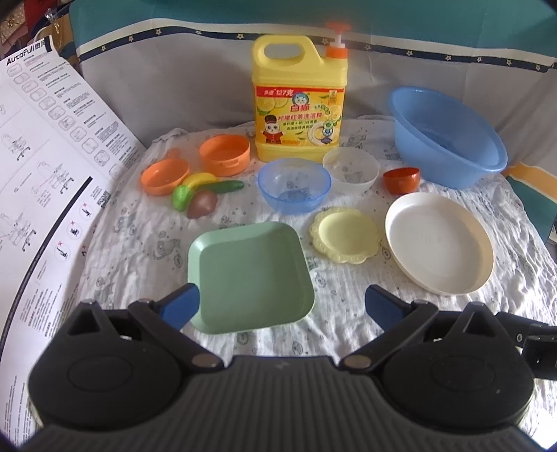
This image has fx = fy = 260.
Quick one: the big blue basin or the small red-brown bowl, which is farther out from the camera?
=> big blue basin
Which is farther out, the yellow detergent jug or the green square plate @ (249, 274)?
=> yellow detergent jug
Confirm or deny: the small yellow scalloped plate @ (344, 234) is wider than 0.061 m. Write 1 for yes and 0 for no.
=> 1
